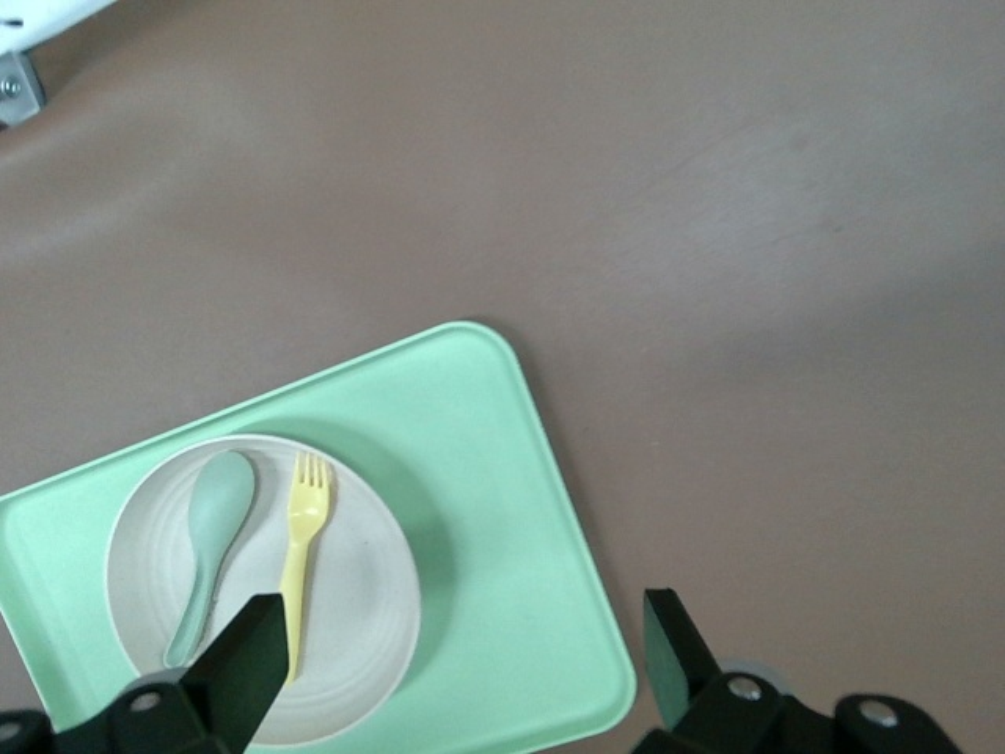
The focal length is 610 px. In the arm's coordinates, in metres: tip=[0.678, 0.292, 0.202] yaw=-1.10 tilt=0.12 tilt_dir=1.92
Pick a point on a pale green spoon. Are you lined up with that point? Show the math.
Pale green spoon: pixel (225, 483)
Where the gripper would land: (526, 446)
Error right in the picture ≈ -0.177 m
Error up in the picture ≈ -0.020 m
Picture right, in the arm's axes = (cos(yaw), sin(yaw)) = (cos(-1.10), sin(-1.10)) = (0.454, -0.891)
Picture up, in the arm's axes = (-sin(yaw), cos(yaw)) = (0.891, 0.454)
Move = error right × picture right + error up × picture up = -0.177 × (0.454, -0.891) + (-0.020) × (0.891, 0.454) = (-0.098, 0.149) m
Target = tip + move = (0.678, 0.292) + (-0.098, 0.149) = (0.580, 0.441) m
Length of the move = √((-0.098)² + 0.149²) = 0.178 m
Lined up (within 0.02 m)? 0.178 ≥ 0.02, so no
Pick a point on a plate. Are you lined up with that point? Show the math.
Plate: pixel (361, 596)
Where the gripper would land: (526, 446)
Error right in the picture ≈ -0.103 m
Error up in the picture ≈ -0.097 m
Picture right, in the arm's axes = (cos(yaw), sin(yaw)) = (cos(-1.10), sin(-1.10)) = (0.454, -0.891)
Picture up, in the arm's axes = (-sin(yaw), cos(yaw)) = (0.891, 0.454)
Move = error right × picture right + error up × picture up = -0.103 × (0.454, -0.891) + (-0.097) × (0.891, 0.454) = (-0.133, 0.048) m
Target = tip + move = (0.678, 0.292) + (-0.133, 0.048) = (0.545, 0.340) m
Length of the move = √((-0.133)² + 0.048²) = 0.141 m
Lined up (within 0.02 m)? 0.141 ≥ 0.02, so no
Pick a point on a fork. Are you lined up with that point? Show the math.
Fork: pixel (311, 487)
Where the gripper would land: (526, 446)
Error right in the picture ≈ -0.130 m
Error up in the picture ≈ -0.026 m
Picture right, in the arm's axes = (cos(yaw), sin(yaw)) = (cos(-1.10), sin(-1.10)) = (0.454, -0.891)
Picture up, in the arm's axes = (-sin(yaw), cos(yaw)) = (0.891, 0.454)
Move = error right × picture right + error up × picture up = -0.130 × (0.454, -0.891) + (-0.026) × (0.891, 0.454) = (-0.082, 0.104) m
Target = tip + move = (0.678, 0.292) + (-0.082, 0.104) = (0.596, 0.396) m
Length of the move = √((-0.082)² + 0.104²) = 0.132 m
Lined up (within 0.02 m)? 0.132 ≥ 0.02, so no
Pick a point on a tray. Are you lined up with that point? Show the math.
Tray: pixel (522, 668)
Where the gripper would land: (526, 446)
Error right in the picture ≈ -0.004 m
Error up in the picture ≈ -0.142 m
Picture right, in the arm's axes = (cos(yaw), sin(yaw)) = (cos(-1.10), sin(-1.10)) = (0.454, -0.891)
Picture up, in the arm's axes = (-sin(yaw), cos(yaw)) = (0.891, 0.454)
Move = error right × picture right + error up × picture up = -0.004 × (0.454, -0.891) + (-0.142) × (0.891, 0.454) = (-0.128, -0.061) m
Target = tip + move = (0.678, 0.292) + (-0.128, -0.061) = (0.550, 0.231) m
Length of the move = √((-0.128)² + (-0.061)²) = 0.142 m
Lined up (within 0.02 m)? 0.142 ≥ 0.02, so no
